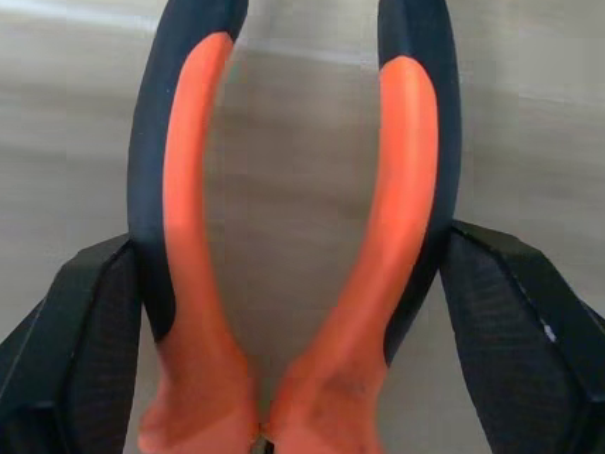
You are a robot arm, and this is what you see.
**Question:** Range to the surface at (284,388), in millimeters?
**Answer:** About 91 mm from the camera.

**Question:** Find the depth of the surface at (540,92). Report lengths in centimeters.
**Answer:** 12.5 cm, roughly.

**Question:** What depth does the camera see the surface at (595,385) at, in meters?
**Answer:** The surface at (595,385) sits about 0.067 m away.

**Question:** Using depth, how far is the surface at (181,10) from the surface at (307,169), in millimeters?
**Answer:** roughly 41 mm

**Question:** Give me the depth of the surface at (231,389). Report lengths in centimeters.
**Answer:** Somewhere near 8.9 cm.

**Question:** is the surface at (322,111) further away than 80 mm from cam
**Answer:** yes

